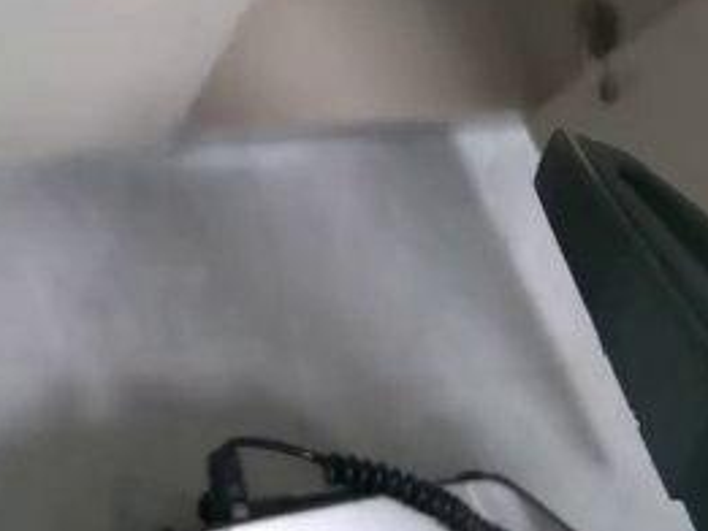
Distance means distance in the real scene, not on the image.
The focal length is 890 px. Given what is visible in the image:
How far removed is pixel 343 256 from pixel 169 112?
0.935 feet

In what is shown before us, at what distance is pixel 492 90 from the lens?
92.1cm

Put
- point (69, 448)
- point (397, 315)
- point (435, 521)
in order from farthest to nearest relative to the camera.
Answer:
point (397, 315)
point (69, 448)
point (435, 521)

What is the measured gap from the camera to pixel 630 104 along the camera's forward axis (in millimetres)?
825

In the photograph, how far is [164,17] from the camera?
55.8cm

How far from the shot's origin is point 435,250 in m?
0.982

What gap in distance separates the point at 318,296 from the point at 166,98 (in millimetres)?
303

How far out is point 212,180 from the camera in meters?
0.888

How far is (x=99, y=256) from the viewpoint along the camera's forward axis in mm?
817

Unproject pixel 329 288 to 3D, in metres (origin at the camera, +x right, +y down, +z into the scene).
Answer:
(-0.028, 0.022, 0.919)

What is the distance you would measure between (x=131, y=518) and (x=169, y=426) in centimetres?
8.9

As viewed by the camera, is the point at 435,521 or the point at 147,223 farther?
the point at 147,223

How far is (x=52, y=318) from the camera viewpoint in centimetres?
78.5

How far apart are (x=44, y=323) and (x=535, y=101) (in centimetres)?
52.6

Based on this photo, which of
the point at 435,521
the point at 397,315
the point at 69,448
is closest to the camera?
the point at 435,521

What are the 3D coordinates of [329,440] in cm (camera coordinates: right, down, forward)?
(-2.7, 16.8, 88.1)

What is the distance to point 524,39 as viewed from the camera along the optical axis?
931 millimetres

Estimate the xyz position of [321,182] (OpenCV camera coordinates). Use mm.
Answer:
(-37, -88, 941)

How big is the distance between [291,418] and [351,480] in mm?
246

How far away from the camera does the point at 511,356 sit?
3.261 feet

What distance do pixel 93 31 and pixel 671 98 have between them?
0.488 meters

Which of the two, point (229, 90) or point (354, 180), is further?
point (354, 180)

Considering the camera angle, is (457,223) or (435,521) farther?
(457,223)
